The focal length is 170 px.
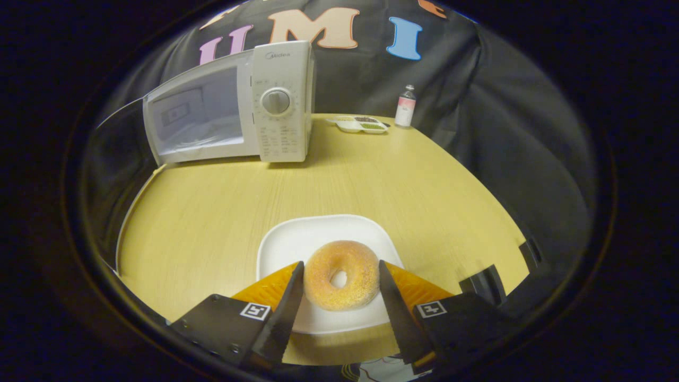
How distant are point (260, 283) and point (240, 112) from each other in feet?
0.95

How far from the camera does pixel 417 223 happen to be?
0.21 meters

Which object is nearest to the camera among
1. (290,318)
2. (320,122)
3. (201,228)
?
(290,318)

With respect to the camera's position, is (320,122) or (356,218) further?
(320,122)

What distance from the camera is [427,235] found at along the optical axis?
7.56 inches

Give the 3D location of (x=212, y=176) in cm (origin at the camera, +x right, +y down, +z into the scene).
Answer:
(-24.3, -4.0, 25.5)

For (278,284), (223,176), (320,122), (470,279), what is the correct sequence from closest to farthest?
(278,284), (470,279), (223,176), (320,122)

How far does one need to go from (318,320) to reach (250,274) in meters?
0.09

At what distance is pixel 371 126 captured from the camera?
45.0 centimetres

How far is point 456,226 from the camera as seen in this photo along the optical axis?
0.20 m

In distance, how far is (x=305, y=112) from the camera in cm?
23.7

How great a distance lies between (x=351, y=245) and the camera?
143mm

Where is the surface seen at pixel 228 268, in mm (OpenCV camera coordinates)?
(-121, 91, 138)

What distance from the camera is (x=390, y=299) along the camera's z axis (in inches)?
3.58

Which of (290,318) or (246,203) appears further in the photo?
(246,203)

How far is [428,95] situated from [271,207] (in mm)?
782

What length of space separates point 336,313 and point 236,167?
12.36 inches

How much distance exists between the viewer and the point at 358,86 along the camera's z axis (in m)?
0.53

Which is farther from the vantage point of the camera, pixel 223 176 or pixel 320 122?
pixel 320 122

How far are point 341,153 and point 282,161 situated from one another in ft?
0.41

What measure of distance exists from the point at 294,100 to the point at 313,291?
0.26 m

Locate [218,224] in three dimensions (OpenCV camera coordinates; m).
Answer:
(-0.162, 0.044, 0.181)

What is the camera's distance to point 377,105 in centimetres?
60.2
